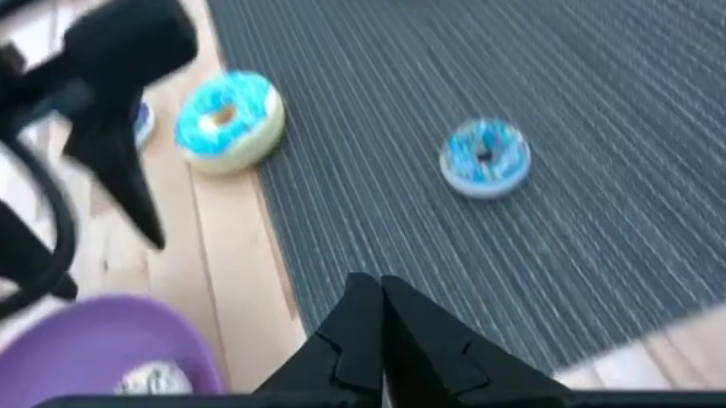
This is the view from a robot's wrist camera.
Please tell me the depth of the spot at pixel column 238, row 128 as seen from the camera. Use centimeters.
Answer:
32.0 centimeters
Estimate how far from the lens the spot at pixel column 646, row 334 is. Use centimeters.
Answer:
21.7 centimeters
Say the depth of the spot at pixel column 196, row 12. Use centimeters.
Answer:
46.6 centimeters
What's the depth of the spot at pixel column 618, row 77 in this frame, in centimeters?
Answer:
29.4 centimeters
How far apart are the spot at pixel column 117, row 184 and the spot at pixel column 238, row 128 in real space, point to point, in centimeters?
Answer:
13.6 centimeters
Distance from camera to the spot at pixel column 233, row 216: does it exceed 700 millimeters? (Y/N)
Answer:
N
